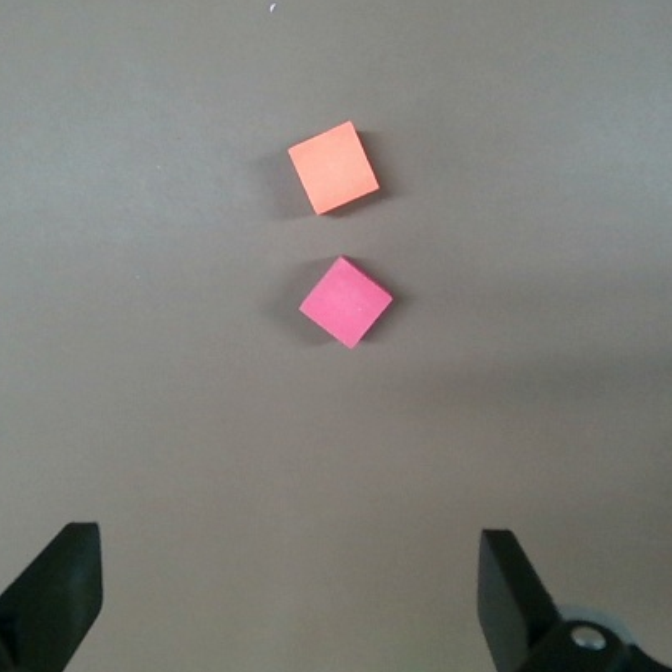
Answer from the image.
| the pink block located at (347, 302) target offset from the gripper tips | Right 23 mm, up 41 mm and forward 411 mm. |
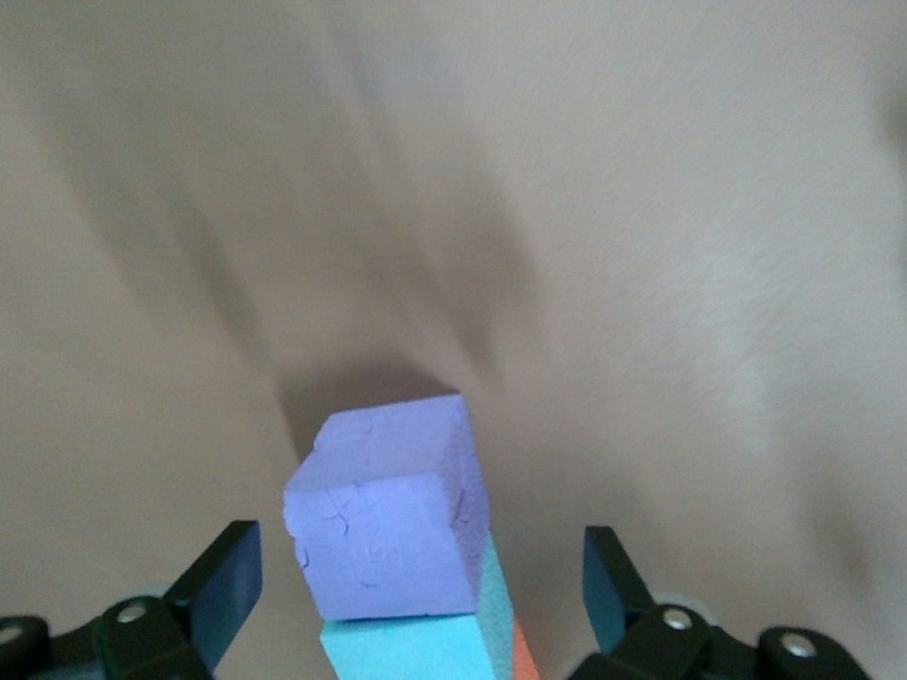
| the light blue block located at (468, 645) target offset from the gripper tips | Right 14 mm, down 49 mm and forward 30 mm. |
